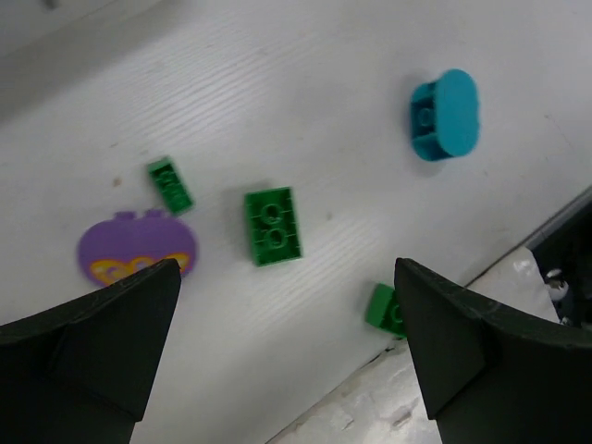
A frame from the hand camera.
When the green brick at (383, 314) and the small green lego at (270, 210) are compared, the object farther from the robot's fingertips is the green brick.
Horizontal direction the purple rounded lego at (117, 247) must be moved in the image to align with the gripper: right.
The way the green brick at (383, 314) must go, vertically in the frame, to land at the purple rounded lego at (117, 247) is up.
